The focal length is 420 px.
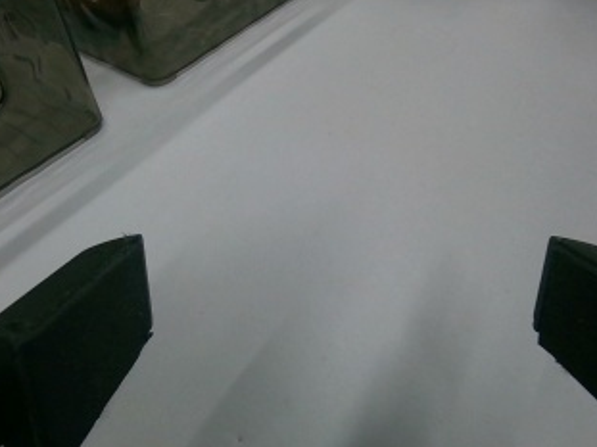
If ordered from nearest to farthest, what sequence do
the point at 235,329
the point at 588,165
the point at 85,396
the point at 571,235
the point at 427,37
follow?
the point at 85,396, the point at 235,329, the point at 571,235, the point at 588,165, the point at 427,37

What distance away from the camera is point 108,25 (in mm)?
201

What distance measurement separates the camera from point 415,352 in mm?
137

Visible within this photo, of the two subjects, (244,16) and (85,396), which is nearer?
(85,396)

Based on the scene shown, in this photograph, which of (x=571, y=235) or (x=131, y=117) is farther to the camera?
(x=131, y=117)

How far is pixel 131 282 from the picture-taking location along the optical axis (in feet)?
0.26

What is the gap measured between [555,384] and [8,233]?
0.663ft

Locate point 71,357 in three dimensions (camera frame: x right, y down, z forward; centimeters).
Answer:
(-3.4, 2.0, 6.3)

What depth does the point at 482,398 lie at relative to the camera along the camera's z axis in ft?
0.42

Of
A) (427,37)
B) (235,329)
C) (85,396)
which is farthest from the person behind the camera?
(427,37)

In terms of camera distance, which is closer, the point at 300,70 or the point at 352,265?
the point at 352,265

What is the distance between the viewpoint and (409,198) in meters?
0.18

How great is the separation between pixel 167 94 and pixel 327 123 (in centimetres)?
8.3

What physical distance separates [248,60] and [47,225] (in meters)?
0.14

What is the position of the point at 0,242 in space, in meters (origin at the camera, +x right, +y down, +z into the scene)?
(-0.112, 0.007, 0.157)

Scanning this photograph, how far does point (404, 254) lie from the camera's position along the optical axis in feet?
0.53

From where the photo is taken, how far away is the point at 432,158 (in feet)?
0.63

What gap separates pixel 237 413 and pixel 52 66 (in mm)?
146

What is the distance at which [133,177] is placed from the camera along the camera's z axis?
7.07 inches

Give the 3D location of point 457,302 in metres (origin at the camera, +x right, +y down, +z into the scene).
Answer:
(0.057, 0.028, 0.149)

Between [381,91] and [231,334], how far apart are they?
152 mm

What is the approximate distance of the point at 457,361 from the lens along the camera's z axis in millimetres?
135

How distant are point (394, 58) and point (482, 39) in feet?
0.21
